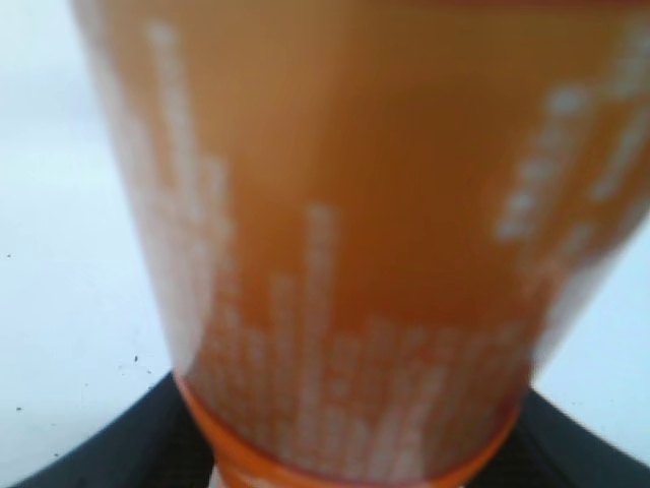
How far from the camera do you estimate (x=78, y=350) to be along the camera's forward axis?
0.626ft

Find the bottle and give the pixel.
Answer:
[344, 233]

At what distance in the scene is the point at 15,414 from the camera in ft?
0.625

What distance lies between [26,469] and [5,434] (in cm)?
1.6

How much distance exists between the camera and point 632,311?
229mm

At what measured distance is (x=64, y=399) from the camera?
184 mm

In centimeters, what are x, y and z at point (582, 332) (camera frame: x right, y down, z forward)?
(11.3, 4.6, 22.1)

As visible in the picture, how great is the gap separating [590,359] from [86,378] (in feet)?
0.658

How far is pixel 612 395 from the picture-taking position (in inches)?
7.91

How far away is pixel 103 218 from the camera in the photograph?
0.235m

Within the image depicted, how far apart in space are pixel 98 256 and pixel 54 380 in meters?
0.054

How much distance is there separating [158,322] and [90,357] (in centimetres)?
2.6

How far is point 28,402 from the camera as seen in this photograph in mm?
190

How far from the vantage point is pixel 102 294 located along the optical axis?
8.07 inches

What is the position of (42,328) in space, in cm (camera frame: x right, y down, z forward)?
(-11.3, 4.1, 20.2)
